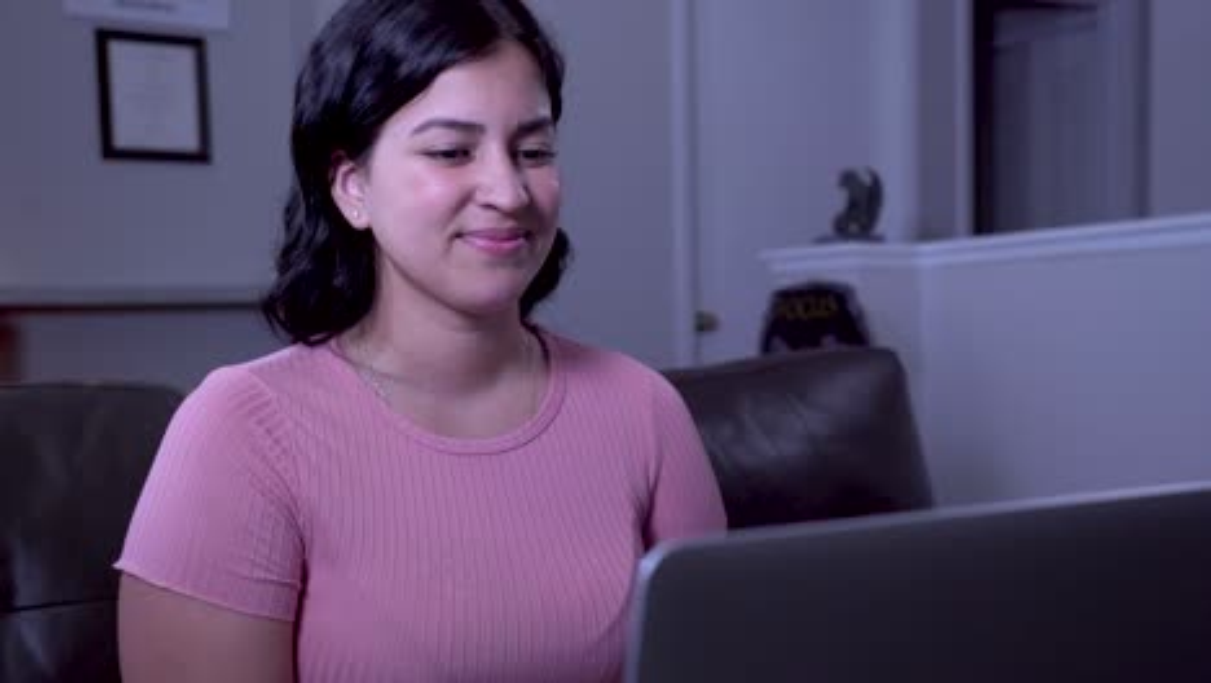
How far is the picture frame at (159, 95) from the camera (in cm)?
311.7
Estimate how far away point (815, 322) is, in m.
3.225
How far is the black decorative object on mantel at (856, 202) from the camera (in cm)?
353.5
